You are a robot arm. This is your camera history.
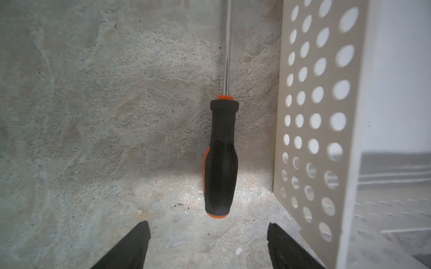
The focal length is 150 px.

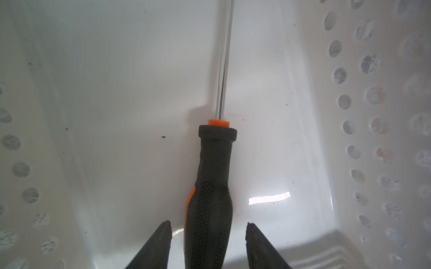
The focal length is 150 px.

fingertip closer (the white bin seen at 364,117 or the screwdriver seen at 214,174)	screwdriver
